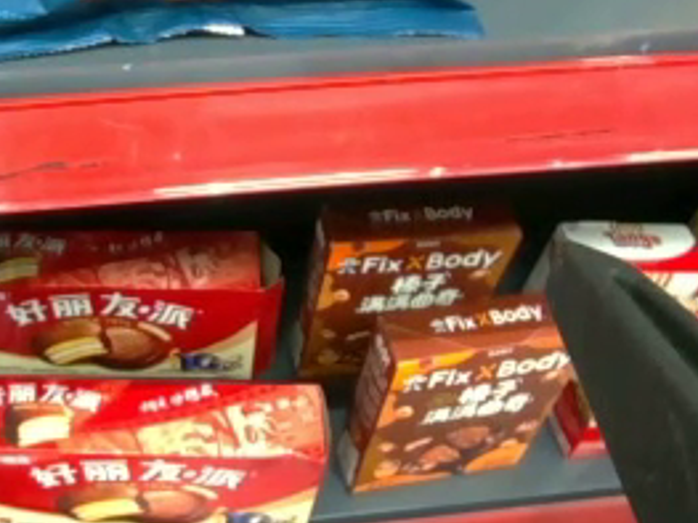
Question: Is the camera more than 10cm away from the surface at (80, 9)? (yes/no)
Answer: Yes.

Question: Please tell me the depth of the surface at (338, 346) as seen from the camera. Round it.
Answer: Around 74cm.

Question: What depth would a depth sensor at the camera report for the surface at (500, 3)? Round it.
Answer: Around 38cm.

